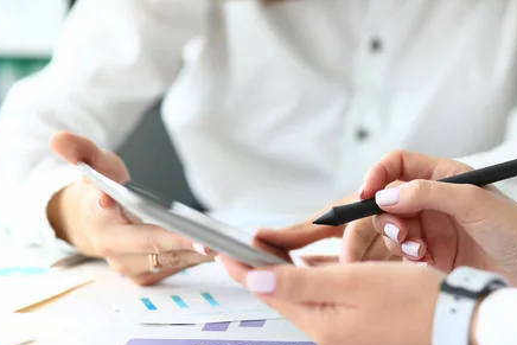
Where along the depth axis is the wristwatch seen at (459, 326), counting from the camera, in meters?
Seen from the camera, the wristwatch seen at (459, 326) lies at a depth of 0.752 m.
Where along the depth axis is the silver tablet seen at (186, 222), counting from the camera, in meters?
Seen from the camera, the silver tablet seen at (186, 222) lies at a depth of 0.753 m.
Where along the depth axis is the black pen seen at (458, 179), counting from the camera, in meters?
Seen from the camera, the black pen seen at (458, 179) lies at a depth of 0.926 m.
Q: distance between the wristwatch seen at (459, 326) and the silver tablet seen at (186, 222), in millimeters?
A straight line from the wristwatch seen at (459, 326) to the silver tablet seen at (186, 222) would be 174 mm long.
